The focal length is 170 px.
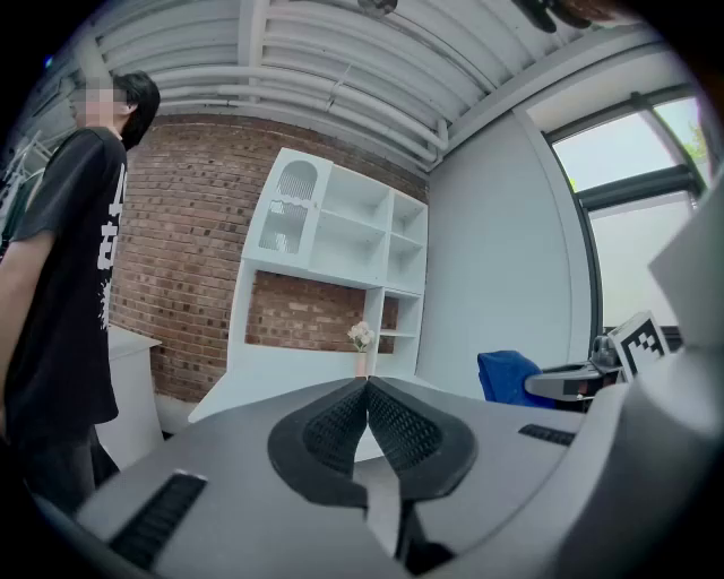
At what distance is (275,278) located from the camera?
3.189ft

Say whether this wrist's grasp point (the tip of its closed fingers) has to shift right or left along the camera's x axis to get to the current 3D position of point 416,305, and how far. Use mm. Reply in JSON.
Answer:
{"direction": "right", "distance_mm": 312}

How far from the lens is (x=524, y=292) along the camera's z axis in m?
0.756

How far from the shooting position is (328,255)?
1038 mm

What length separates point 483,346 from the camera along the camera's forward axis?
0.930 meters

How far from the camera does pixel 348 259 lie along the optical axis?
3.582 ft

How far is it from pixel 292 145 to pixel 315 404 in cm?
163.8

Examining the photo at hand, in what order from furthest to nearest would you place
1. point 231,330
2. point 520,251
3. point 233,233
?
point 233,233
point 520,251
point 231,330

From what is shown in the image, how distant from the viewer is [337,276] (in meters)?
0.815

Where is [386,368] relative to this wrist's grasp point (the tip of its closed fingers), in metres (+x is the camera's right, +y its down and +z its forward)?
(0.126, 0.438, 0.922)

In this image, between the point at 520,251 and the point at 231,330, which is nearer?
the point at 231,330

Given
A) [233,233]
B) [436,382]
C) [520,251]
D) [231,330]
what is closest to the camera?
[231,330]

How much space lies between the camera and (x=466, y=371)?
0.996m

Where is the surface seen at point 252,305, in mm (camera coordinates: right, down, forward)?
(-670, 87, 908)

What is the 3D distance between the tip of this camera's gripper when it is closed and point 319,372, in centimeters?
85.6

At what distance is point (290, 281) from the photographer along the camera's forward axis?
100.8 centimetres

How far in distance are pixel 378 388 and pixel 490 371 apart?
0.210 meters

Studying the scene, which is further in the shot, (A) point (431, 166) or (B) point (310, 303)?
(A) point (431, 166)

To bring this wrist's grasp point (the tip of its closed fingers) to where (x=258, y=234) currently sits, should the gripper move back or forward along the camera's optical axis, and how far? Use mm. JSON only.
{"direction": "forward", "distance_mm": 554}

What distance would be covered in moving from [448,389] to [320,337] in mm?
995

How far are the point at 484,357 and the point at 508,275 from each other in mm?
950

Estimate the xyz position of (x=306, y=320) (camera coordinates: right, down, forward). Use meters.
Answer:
(-0.374, 0.185, 1.034)

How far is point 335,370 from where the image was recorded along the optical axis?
91.0 cm

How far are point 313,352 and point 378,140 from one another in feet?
5.578

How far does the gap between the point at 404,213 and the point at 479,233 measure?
22.20 inches

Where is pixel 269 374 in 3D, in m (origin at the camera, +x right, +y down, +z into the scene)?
(-0.438, 0.384, 0.678)

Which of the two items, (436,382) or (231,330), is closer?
(231,330)
